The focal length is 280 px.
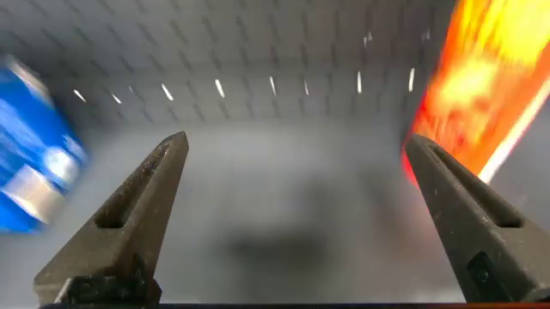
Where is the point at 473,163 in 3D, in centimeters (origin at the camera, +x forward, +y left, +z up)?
(18.9, -13.3, -0.4)

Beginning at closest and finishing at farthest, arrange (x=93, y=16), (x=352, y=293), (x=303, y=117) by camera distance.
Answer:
(x=352, y=293)
(x=93, y=16)
(x=303, y=117)

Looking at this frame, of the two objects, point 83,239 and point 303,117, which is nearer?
point 83,239

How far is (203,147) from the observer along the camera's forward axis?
0.256 m

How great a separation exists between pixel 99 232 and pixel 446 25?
10.58 inches

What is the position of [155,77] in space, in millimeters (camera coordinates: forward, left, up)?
(242, 104, 69)

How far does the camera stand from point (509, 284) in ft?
0.225

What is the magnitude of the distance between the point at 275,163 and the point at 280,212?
0.163ft

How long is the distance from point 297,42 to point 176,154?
15.8cm

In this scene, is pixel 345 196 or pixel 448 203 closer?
pixel 448 203

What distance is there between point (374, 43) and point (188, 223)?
203 mm

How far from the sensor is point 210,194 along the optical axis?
219 millimetres

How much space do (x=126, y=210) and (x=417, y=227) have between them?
0.186 meters

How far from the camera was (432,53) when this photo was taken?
0.239m

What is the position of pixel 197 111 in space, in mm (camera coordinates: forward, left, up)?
(266, 75, 44)

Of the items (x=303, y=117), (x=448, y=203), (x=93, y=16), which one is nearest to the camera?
(x=448, y=203)

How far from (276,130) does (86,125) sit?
7.18 inches

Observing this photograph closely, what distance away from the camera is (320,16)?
21.4cm

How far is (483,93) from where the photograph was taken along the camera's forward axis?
16.0 centimetres

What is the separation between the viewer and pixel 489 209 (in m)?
0.083

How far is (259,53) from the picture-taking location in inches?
9.14

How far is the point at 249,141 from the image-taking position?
0.260 m
